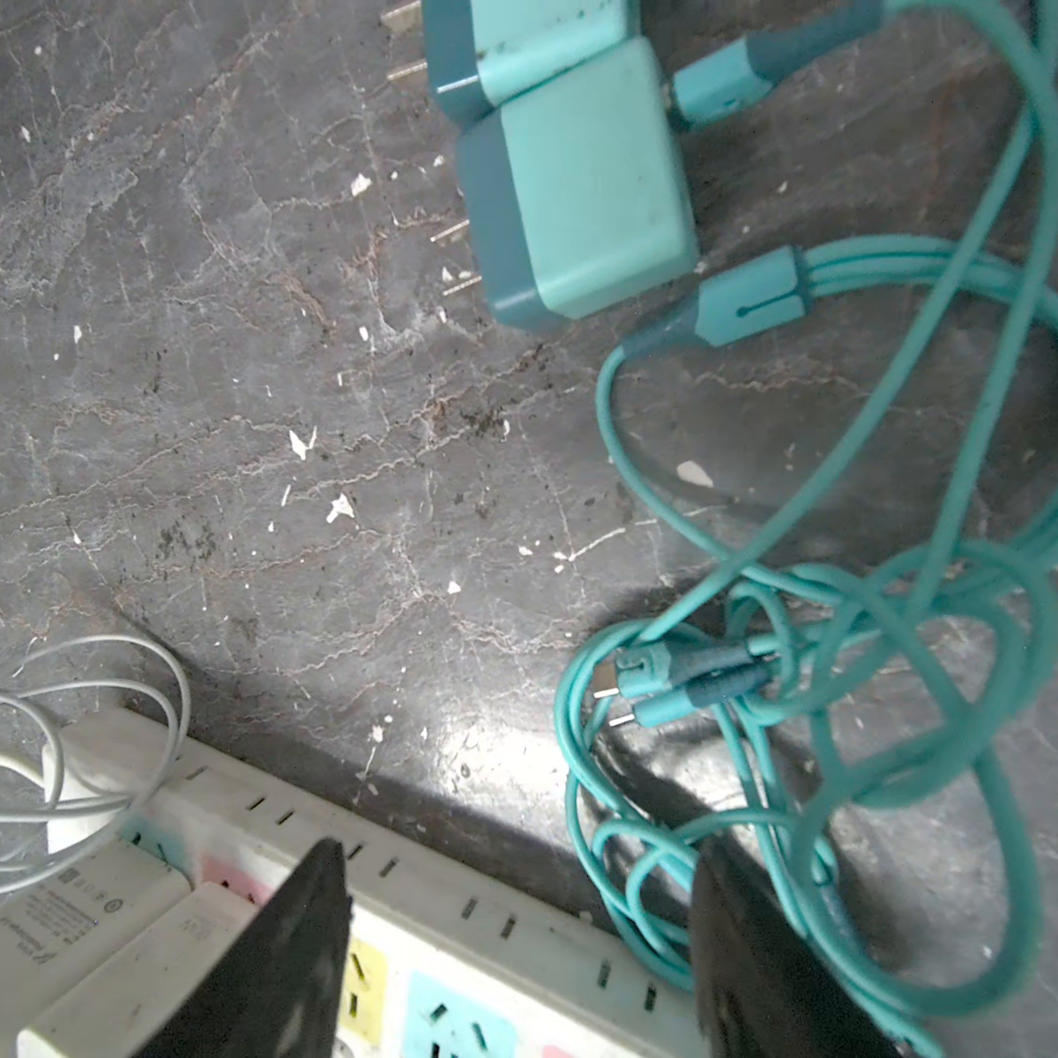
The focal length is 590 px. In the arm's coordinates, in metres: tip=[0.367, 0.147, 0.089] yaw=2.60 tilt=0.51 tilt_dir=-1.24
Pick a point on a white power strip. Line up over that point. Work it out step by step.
White power strip: pixel (479, 975)
Going straight down, the gripper lands at: (625, 682)
Gap right in the picture ~ -0.031 m
Gap up in the picture ~ -0.074 m
Picture right, in the arm's axes = (cos(yaw), sin(yaw)) = (cos(2.60), sin(2.60)) = (-0.857, 0.516)
Picture up, in the arm's axes = (-sin(yaw), cos(yaw)) = (-0.516, -0.857)
Move = gap right * picture right + gap up * picture up = -0.031 * (-0.857, 0.516) + (-0.074) * (-0.516, -0.857) = (0.065, 0.047) m
Goal = tip + move = (0.367, 0.147) + (0.065, 0.047) = (0.432, 0.194) m
Distance to move = sqrt(0.065**2 + 0.047**2) = 0.080 m
Lined up already (within 0.02 m)? 0.080 >= 0.02, so no
